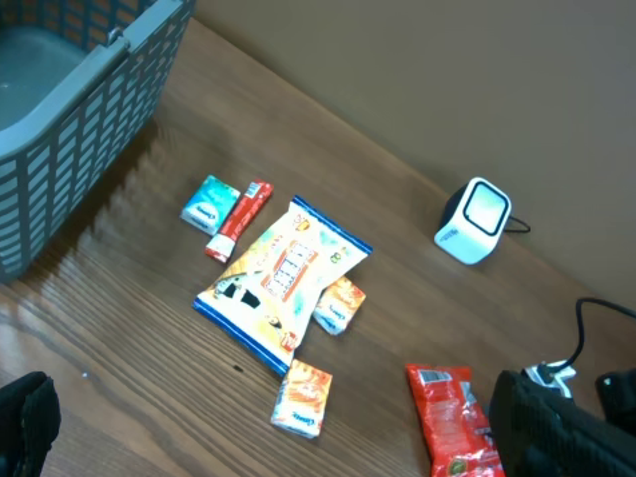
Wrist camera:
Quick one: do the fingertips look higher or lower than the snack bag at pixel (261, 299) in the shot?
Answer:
Lower
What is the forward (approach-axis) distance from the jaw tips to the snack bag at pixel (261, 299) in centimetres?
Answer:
Approx. 38.1 centimeters
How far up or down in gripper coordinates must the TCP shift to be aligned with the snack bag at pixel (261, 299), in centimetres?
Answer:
Down 23.0 centimeters
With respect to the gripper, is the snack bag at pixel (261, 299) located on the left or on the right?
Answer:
Left
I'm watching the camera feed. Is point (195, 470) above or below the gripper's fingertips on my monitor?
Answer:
Below
